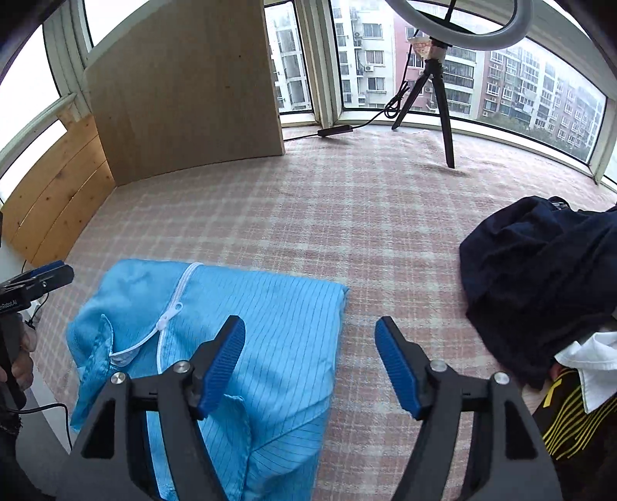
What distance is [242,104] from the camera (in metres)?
0.351

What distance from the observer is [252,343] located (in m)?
0.158

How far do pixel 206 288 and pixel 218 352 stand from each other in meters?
0.128

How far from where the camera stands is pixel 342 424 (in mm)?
150

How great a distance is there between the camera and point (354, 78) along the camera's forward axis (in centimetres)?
41.8

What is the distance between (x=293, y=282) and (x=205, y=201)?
24.1cm

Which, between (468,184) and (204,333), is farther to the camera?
(468,184)

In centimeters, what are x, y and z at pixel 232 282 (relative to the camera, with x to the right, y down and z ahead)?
(-6.7, 2.2, 20.0)

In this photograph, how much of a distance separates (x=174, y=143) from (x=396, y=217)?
1.518ft

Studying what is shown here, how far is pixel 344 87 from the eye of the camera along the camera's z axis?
0.438 metres

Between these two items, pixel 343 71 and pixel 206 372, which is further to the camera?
pixel 343 71

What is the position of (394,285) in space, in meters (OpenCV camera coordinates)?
(0.082, 0.027, 0.215)

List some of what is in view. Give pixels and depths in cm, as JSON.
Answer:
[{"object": "bare checked cloth", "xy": [347, 212], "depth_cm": 28.2}]

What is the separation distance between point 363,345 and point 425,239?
137 mm

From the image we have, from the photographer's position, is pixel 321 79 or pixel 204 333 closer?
pixel 204 333

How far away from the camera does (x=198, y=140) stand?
40.4cm

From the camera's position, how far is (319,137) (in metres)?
0.421

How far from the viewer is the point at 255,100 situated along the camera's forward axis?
344 mm
